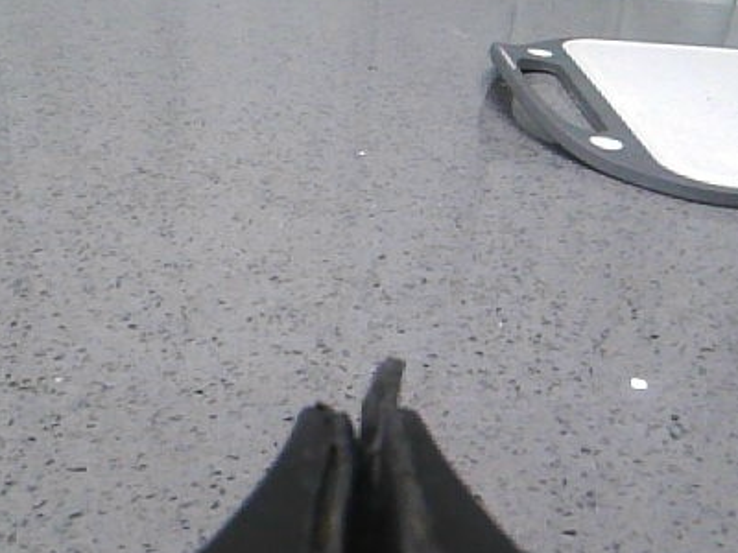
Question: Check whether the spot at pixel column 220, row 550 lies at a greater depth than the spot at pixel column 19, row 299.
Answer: no

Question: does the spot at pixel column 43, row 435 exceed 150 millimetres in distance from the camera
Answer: yes

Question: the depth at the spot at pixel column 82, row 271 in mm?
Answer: 286 millimetres

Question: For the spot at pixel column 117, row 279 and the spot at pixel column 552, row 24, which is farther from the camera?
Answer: the spot at pixel column 552, row 24

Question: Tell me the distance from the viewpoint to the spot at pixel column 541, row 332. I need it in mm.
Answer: 278 millimetres

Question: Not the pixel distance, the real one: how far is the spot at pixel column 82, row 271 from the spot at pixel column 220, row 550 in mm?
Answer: 224 millimetres

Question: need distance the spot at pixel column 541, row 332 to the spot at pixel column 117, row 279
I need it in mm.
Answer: 133 millimetres

